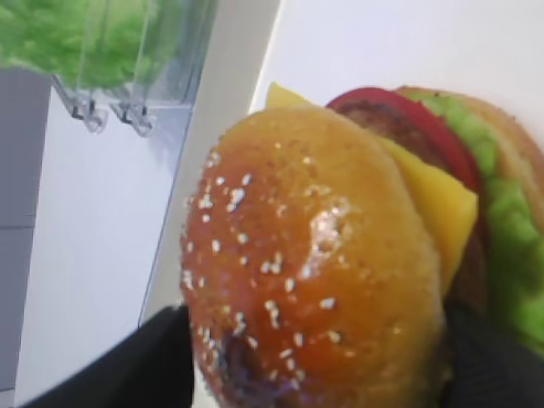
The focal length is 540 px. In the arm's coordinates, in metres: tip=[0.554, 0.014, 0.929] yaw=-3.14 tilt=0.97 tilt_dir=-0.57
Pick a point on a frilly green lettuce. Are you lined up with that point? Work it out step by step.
Frilly green lettuce: pixel (526, 276)
Spot straight below the gripper: (311, 363)
Error right in the image ≈ 0.028 m
Error up in the image ≈ 0.019 m
Image right, in the arm's axes = (cos(yaw), sin(yaw)) = (cos(-3.14), sin(-3.14)) = (-1.000, -0.002)
Image up, in the arm's axes = (-sin(yaw), cos(yaw)) = (0.002, -1.000)
Move = error right * image right + error up * image up = 0.028 * (-1.000, -0.002) + 0.019 * (0.002, -1.000) = (-0.028, -0.019) m
Goal = tip + move = (0.554, 0.014) + (-0.028, -0.019) = (0.526, -0.005) m
Length of the move = sqrt((-0.028)^2 + (-0.019)^2) = 0.034 m
Lined up (within 0.02 m)? 0.034 >= 0.02, so no
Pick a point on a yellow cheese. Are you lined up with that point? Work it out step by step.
Yellow cheese: pixel (438, 210)
Spot straight below the gripper: (311, 363)
Error right in the image ≈ 0.030 m
Error up in the image ≈ 0.032 m
Image right, in the arm's axes = (cos(yaw), sin(yaw)) = (cos(-3.14), sin(-3.14)) = (-1.000, -0.002)
Image up, in the arm's axes = (-sin(yaw), cos(yaw)) = (0.002, -1.000)
Move = error right * image right + error up * image up = 0.030 * (-1.000, -0.002) + 0.032 * (0.002, -1.000) = (-0.030, -0.032) m
Goal = tip + move = (0.554, 0.014) + (-0.030, -0.032) = (0.524, -0.018) m
Length of the move = sqrt((-0.030)^2 + (-0.032)^2) = 0.044 m
Lined up (within 0.02 m)? 0.044 >= 0.02, so no
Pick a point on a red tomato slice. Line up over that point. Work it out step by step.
Red tomato slice: pixel (416, 121)
Spot straight below the gripper: (311, 363)
Error right in the image ≈ 0.014 m
Error up in the image ≈ 0.056 m
Image right, in the arm's axes = (cos(yaw), sin(yaw)) = (cos(-3.14), sin(-3.14)) = (-1.000, -0.002)
Image up, in the arm's axes = (-sin(yaw), cos(yaw)) = (0.002, -1.000)
Move = error right * image right + error up * image up = 0.014 * (-1.000, -0.002) + 0.056 * (0.002, -1.000) = (-0.014, -0.056) m
Goal = tip + move = (0.554, 0.014) + (-0.014, -0.056) = (0.540, -0.042) m
Length of the move = sqrt((-0.014)^2 + (-0.056)^2) = 0.058 m
Lined up to begin with (within 0.02 m)? 0.058 >= 0.02, so no
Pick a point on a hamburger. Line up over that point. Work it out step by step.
Hamburger: pixel (317, 298)
Spot straight below the gripper: (311, 363)
Error right in the image ≈ 0.025 m
Error up in the image ≈ 0.015 m
Image right, in the arm's axes = (cos(yaw), sin(yaw)) = (cos(-3.14), sin(-3.14)) = (-1.000, -0.002)
Image up, in the arm's axes = (-sin(yaw), cos(yaw)) = (0.002, -1.000)
Move = error right * image right + error up * image up = 0.025 * (-1.000, -0.002) + 0.015 * (0.002, -1.000) = (-0.025, -0.015) m
Goal = tip + move = (0.554, 0.014) + (-0.025, -0.015) = (0.529, -0.001) m
Length of the move = sqrt((-0.025)^2 + (-0.015)^2) = 0.029 m
Lined up to begin with (within 0.02 m)? 0.029 >= 0.02, so no
